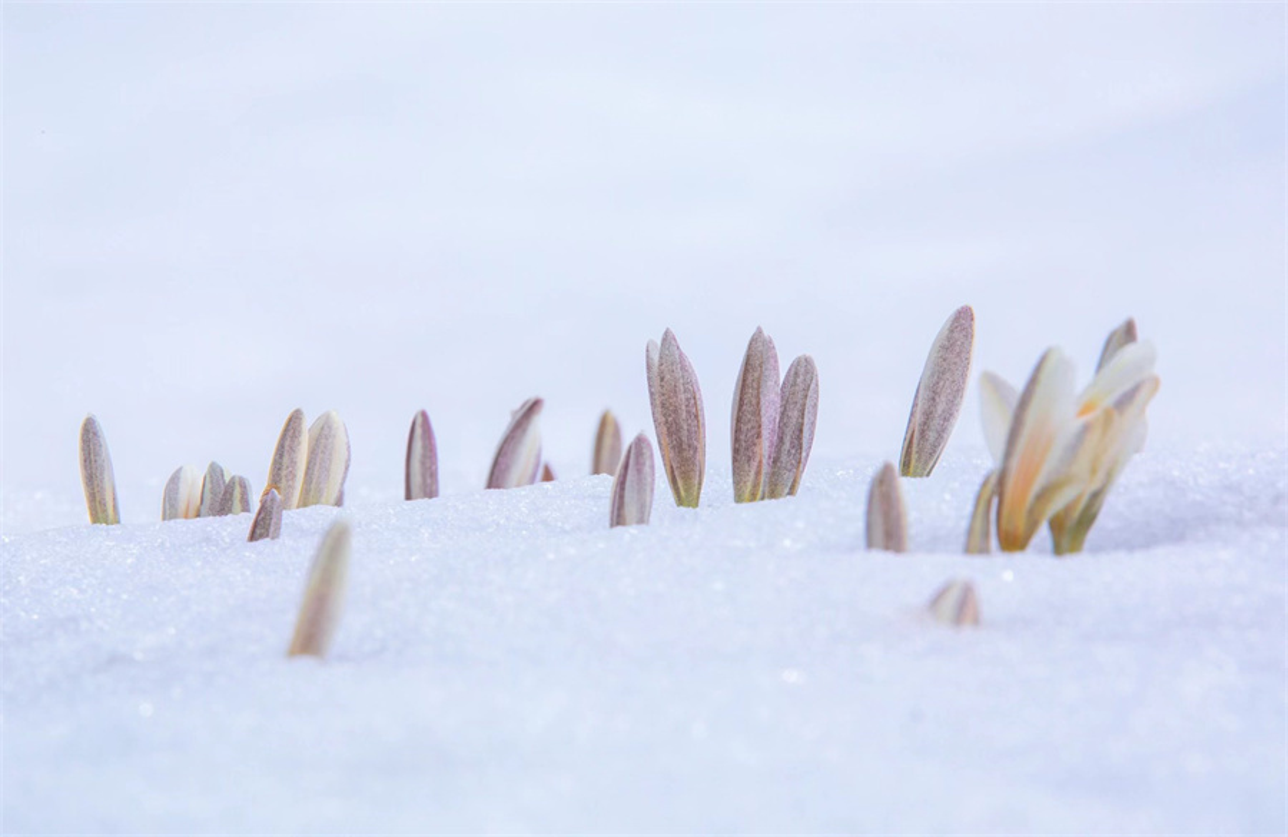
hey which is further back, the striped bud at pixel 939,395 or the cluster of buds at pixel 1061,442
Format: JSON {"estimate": "striped bud"}
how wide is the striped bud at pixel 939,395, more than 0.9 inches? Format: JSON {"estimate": false}
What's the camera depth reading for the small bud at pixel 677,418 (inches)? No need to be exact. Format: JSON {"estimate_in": 17}
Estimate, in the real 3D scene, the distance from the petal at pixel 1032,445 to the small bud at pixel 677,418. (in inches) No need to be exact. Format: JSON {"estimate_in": 4}
